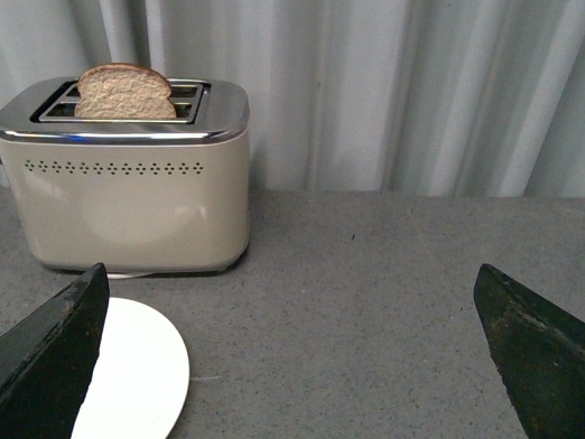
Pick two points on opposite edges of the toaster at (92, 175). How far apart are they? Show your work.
Real span: about 23.7 cm
Edges: (6, 174), (247, 177)
Span in the image = sqrt((247 - 6)^2 + (177 - 174)^2) = 241 px
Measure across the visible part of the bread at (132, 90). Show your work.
Real span: about 9.0 cm
Edges: (79, 92), (170, 90)
Span in the image = sqrt((170 - 79)^2 + (92 - 90)^2) = 91 px
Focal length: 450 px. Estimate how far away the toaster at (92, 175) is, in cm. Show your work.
Depth = focal length * real span / span in the image = 450 * 23.7 / 241 = 44.3 cm
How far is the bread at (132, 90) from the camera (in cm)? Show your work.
Depth = focal length * real span / span in the image = 450 * 9.0 / 91 = 44.5 cm
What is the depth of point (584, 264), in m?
0.523
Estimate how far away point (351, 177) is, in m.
0.679
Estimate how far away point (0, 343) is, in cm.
7.3
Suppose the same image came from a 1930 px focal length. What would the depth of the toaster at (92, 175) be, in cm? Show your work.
Depth = focal length * real span / span in the image = 1930 * 23.7 / 241 = 189.8 cm
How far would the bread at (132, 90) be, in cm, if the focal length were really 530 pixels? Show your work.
Depth = focal length * real span / span in the image = 530 * 9.0 / 91 = 52.4 cm
